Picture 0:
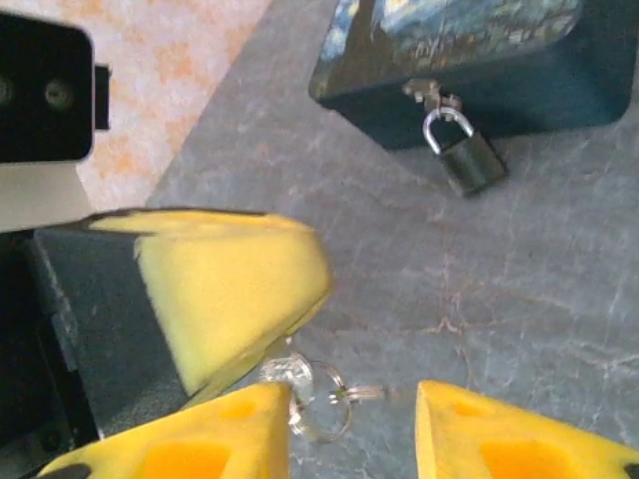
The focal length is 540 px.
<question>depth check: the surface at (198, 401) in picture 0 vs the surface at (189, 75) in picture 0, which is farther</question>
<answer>The surface at (189, 75) in picture 0</answer>
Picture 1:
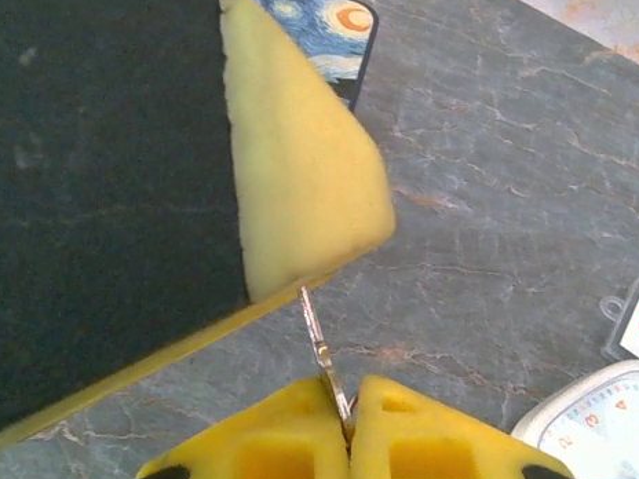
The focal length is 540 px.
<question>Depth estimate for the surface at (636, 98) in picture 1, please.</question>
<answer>40.4 centimeters</answer>
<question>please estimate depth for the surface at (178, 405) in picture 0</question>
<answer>11.8 centimeters</answer>
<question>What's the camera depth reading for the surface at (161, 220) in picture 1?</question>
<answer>5.0 centimeters</answer>
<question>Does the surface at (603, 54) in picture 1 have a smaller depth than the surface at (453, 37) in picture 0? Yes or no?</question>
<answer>No</answer>
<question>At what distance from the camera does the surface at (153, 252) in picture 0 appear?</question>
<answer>11.6 centimeters</answer>
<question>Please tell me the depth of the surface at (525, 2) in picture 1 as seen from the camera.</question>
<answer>45.2 centimeters</answer>
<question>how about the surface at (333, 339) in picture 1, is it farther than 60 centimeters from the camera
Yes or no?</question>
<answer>No</answer>
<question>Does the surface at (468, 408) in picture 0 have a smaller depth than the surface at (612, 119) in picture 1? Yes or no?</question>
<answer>Yes</answer>
